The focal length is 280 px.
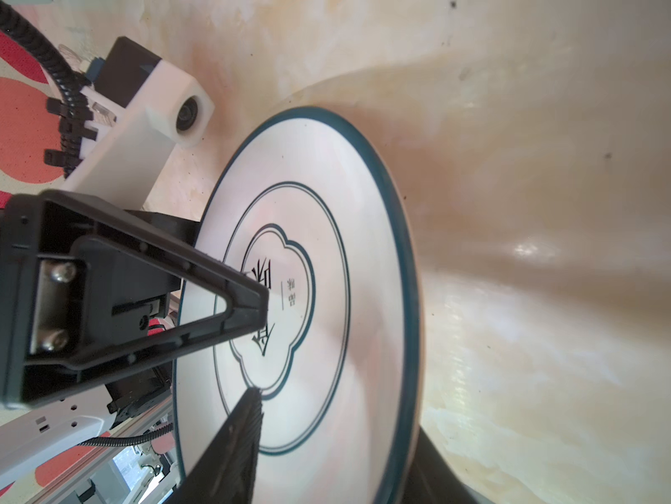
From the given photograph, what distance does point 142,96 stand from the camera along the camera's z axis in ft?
0.42

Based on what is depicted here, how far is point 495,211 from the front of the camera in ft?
0.33

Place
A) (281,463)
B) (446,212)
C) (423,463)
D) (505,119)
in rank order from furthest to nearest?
(281,463) > (446,212) > (505,119) > (423,463)

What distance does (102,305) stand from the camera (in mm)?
99

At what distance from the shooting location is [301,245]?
0.455 feet

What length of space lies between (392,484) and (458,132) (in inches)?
3.78

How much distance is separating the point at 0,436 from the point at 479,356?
0.48 metres

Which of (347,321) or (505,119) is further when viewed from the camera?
(347,321)

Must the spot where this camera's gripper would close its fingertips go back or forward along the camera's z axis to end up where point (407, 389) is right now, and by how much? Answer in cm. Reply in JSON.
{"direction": "back", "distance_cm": 2.9}

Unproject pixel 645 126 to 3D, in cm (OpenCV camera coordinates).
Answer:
(7.5, -2.9, 7.2)

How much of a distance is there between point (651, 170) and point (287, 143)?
4.77 inches

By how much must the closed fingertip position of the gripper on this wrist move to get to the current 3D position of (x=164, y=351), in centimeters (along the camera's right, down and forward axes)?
(-5.4, -1.3, 0.2)

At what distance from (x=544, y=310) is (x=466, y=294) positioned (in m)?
0.03

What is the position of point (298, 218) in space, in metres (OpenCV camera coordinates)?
(-0.018, -0.016, 0.136)

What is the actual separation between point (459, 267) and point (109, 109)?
0.18m

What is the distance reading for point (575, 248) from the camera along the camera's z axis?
9.2cm

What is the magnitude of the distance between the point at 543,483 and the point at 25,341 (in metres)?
0.21

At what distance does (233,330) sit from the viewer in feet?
0.34

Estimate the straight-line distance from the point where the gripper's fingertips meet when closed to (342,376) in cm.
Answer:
2.7

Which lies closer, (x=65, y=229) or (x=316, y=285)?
(x=65, y=229)

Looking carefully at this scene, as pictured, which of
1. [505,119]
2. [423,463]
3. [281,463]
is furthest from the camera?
[281,463]

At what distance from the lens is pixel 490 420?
0.466 ft

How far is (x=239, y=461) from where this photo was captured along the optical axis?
2.86 inches

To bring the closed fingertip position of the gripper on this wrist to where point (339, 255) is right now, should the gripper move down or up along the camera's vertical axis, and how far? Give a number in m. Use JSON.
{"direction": "up", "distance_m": 0.046}

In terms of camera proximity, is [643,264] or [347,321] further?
[347,321]

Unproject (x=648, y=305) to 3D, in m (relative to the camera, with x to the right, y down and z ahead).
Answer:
(0.089, 0.014, 0.087)

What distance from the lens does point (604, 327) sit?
0.315 ft
